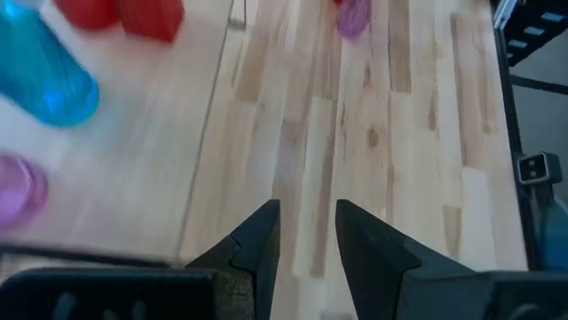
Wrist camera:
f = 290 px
For the TCP to aim directly at the red vase at column 151, row 17, the required in-plane correction is 143 millimeters left and 94 millimeters up.
Seen from the gripper's frame, the fingertips reach the teal bottle-shaped vase at column 46, row 83 by moving 194 millimeters left, 38 millimeters up and 129 millimeters forward.
The lateral move that lines the hand up with the pink vase at column 22, row 176 is 224 millimeters left.
The forward offset of the pink vase at column 22, row 176 from the gripper's fingertips along the gripper's axis is 115 millimeters.
